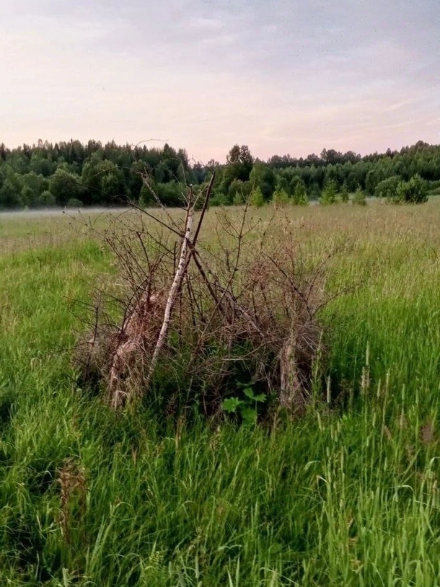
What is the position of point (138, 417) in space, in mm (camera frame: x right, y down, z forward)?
(-412, 624, 2328)

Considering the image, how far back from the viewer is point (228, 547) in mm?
1468

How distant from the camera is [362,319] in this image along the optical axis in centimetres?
363

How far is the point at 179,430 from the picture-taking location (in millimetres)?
2129

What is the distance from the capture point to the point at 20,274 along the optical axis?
6120 mm

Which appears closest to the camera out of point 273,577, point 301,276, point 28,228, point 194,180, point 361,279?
point 273,577

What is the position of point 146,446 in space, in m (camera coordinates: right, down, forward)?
(-0.33, 0.68, 2.04)

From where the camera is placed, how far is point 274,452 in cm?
201

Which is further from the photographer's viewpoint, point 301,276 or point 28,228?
point 28,228

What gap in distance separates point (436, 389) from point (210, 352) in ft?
4.27

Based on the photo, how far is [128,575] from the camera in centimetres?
138

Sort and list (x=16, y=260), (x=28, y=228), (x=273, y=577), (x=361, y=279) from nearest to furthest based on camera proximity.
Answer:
(x=273, y=577)
(x=361, y=279)
(x=16, y=260)
(x=28, y=228)

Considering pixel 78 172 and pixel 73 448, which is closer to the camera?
pixel 73 448

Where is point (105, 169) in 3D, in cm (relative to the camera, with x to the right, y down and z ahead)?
(-70, -75, 292)

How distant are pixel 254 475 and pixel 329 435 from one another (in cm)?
48

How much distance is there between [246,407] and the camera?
2.45 meters

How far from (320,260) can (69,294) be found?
2932 mm

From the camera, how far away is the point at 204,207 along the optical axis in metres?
2.51

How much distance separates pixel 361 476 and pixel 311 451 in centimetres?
30

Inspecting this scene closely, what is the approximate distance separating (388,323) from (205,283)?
1.62 metres

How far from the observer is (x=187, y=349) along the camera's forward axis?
8.85 ft

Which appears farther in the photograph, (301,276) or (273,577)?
(301,276)

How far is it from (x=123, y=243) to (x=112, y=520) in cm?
167
